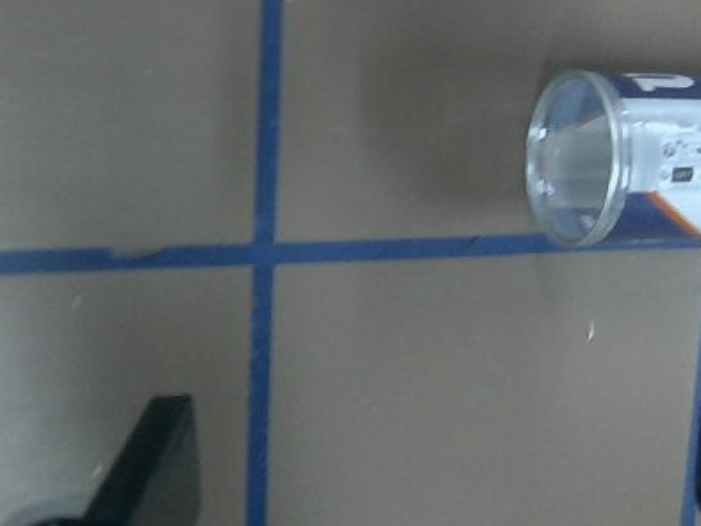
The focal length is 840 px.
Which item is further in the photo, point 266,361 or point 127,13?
point 266,361

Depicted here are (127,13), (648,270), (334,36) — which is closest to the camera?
(127,13)

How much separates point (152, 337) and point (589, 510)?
0.245 m

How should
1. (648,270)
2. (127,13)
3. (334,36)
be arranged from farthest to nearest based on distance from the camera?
(648,270), (334,36), (127,13)

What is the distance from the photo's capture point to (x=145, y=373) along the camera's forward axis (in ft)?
1.201

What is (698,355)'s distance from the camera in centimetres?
44.0

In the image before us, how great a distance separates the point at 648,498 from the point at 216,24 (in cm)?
33.1

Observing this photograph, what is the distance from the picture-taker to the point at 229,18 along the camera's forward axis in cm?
34.2

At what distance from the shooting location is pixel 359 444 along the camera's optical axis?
0.400 metres

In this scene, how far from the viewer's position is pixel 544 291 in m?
0.408

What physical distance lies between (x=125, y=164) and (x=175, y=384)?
0.098 meters

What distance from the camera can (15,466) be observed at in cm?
36.1

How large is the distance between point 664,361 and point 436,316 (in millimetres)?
132

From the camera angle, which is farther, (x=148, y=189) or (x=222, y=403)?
(x=222, y=403)

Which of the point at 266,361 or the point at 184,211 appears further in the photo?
the point at 266,361

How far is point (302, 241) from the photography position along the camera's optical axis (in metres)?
0.371

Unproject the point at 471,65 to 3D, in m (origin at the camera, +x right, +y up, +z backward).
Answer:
(0.055, 0.090, -0.373)

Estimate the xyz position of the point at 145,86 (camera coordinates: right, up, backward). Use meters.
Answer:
(-0.083, 0.072, -0.340)

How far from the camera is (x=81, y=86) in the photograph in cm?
33.4

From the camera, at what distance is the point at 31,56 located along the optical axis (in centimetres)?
32.7

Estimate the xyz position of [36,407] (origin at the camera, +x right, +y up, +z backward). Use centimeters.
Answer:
(-13.1, -6.0, -35.8)

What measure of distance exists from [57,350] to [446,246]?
0.175m

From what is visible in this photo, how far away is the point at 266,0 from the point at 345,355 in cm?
16.1
